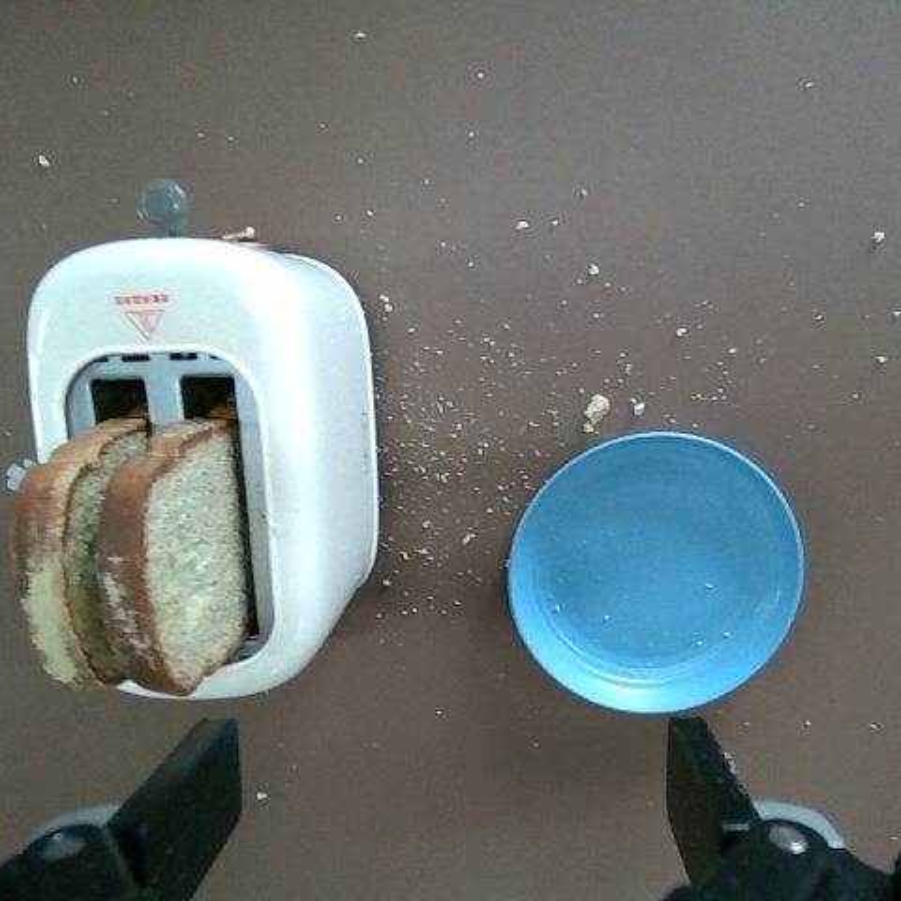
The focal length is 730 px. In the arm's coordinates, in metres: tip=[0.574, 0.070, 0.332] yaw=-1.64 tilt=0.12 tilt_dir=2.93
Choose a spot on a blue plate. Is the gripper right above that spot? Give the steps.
Blue plate: at (656, 567)
Spot straight below the gripper: (494, 447)
Error right in the image ≈ 0.110 m
Error up in the image ≈ -0.086 m
Image right, in the arm's axes = (cos(yaw), sin(yaw)) = (cos(-1.64), sin(-1.64)) = (-0.069, -0.998)
Image up, in the arm's axes = (-sin(yaw), cos(yaw)) = (0.998, -0.069)
Move = error right × image right + error up × image up = 0.110 × (-0.069, -0.998) + (-0.086) × (0.998, -0.069) = (-0.093, -0.104) m
Goal = tip + move = (0.574, 0.070) + (-0.093, -0.104) = (0.481, -0.034) m
Distance to move = √((-0.093)² + (-0.104)²) = 0.140 m
Lined up (within 0.02 m)? 0.140 ≥ 0.02, so no
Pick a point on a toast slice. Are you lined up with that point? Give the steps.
Toast slice: at (59, 498)
Spot straight below the gripper: (494, 447)
Error right in the image ≈ -0.155 m
Error up in the image ≈ 0.028 m, after correcting for the viewing angle (in raw pixels, the point is below the landing spot)
Image right, in the arm's axes = (cos(yaw), sin(yaw)) = (cos(-1.64), sin(-1.64)) = (-0.069, -0.998)
Image up, in the arm's axes = (-sin(yaw), cos(yaw)) = (0.998, -0.069)
Move = error right × image right + error up × image up = -0.155 × (-0.069, -0.998) + 0.028 × (0.998, -0.069) = (0.039, 0.153) m
Goal = tip + move = (0.574, 0.070) + (0.039, 0.153) = (0.613, 0.223) m
Distance to move = √(0.039² + 0.153²) = 0.158 m
Lined up (within 0.02 m)? 0.158 ≥ 0.02, so no
